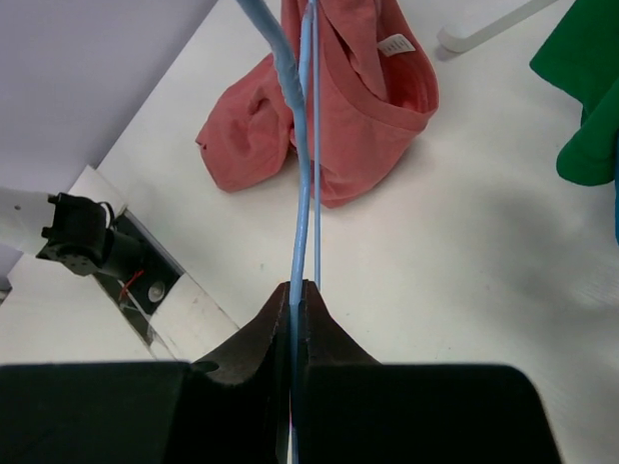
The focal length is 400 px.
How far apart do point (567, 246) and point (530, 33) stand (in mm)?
244

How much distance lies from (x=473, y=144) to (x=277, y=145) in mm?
216

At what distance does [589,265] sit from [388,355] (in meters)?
0.192

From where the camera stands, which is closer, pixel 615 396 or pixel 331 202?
pixel 615 396

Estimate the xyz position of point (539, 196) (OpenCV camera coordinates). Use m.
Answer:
(0.214, -0.033, 0.366)

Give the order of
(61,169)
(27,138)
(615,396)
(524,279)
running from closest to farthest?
(615,396)
(524,279)
(27,138)
(61,169)

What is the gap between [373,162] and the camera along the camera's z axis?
390 millimetres

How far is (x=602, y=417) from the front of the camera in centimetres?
29.3

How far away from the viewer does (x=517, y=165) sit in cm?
38.5

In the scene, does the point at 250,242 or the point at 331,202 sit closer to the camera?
the point at 331,202

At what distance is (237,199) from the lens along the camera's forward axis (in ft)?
1.797

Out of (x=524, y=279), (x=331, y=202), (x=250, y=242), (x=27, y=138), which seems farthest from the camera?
(x=27, y=138)

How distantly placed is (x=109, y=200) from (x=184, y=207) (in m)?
0.185

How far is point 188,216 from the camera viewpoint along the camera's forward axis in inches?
23.02

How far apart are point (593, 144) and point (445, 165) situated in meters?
0.225

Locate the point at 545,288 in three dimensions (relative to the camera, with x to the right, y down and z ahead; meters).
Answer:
(0.205, 0.049, 0.339)

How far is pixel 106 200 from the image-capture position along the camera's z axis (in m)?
0.690

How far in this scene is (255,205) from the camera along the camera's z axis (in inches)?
20.83

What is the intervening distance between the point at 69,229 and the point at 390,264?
1.253ft

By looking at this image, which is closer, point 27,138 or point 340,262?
point 340,262

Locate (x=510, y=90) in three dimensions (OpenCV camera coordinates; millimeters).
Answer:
(212, -149, 415)

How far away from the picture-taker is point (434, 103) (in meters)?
0.359

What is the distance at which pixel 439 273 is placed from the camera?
386 mm
